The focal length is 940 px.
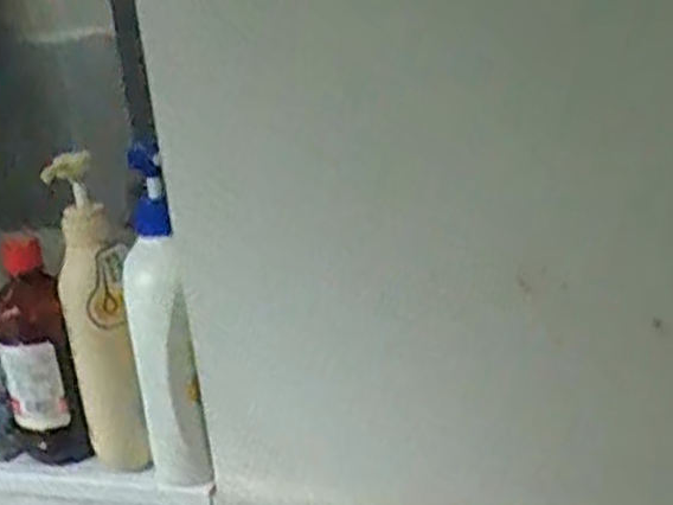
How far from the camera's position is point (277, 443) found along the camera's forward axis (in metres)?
0.663

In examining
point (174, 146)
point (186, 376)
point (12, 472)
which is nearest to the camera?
point (174, 146)

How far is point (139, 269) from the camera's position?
679mm

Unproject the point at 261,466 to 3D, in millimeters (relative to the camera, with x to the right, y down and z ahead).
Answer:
(-54, 153, 672)

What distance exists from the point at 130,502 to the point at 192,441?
80 millimetres

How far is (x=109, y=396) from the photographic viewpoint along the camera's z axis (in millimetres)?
695

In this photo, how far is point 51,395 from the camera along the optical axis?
71.8cm

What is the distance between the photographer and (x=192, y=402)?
26.61 inches

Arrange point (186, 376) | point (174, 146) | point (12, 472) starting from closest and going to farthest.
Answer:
point (174, 146), point (186, 376), point (12, 472)

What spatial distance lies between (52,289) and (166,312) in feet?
0.351

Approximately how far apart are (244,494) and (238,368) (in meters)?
0.100

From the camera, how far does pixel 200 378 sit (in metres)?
0.667

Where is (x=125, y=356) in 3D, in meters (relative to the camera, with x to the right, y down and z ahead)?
(-0.152, 0.075, 0.671)

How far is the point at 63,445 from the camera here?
72.8cm

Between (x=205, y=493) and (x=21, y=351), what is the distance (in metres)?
0.180

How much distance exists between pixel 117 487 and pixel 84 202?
8.68 inches

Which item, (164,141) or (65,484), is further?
(65,484)

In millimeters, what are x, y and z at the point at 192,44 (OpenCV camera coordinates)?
(-87, -125, 562)

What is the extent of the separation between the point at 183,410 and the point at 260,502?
86 millimetres

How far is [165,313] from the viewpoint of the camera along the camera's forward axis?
26.15 inches

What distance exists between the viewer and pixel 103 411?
0.703 m

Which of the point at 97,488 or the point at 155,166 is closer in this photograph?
the point at 155,166

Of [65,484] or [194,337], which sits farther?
[65,484]
